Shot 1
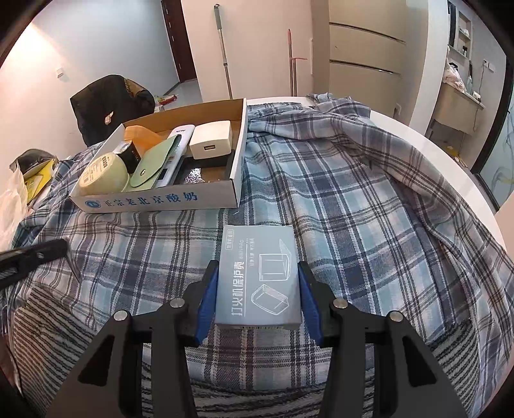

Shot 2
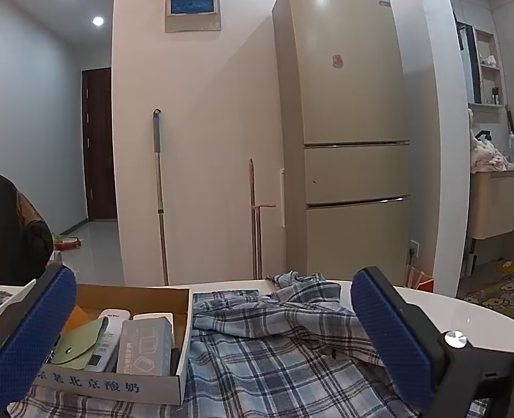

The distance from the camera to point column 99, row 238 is 3424 mm.
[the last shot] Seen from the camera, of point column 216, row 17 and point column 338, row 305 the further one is point column 216, row 17.
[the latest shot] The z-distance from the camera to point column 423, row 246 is 1691 mm.
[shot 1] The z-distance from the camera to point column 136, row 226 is 192 mm.
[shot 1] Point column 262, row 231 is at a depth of 125 mm.
